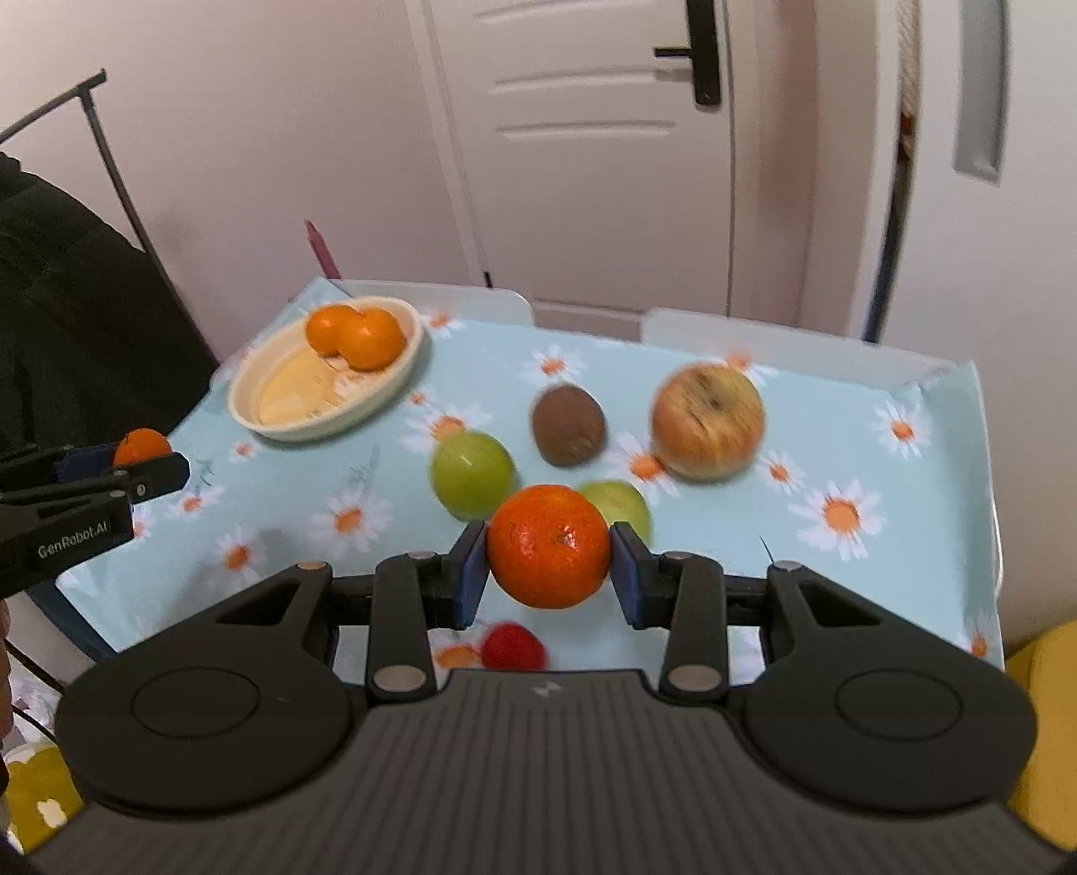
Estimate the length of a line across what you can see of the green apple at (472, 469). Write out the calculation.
Actual size ≈ 5.1 cm
Opposite edges: (442, 504), (498, 442)
Size in the image = sqrt((498 - 442)^2 + (504 - 442)^2) = 84 px
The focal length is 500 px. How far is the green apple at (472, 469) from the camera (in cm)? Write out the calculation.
Distance from the camera = focal length * actual size / size in the image = 500 * 5.1 / 84 = 30.4 cm
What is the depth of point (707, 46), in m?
0.824
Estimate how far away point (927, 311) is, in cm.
34.1
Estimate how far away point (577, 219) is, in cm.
130.0
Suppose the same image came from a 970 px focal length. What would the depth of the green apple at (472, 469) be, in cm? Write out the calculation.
Distance from the camera = focal length * actual size / size in the image = 970 * 5.1 / 84 = 58.9 cm
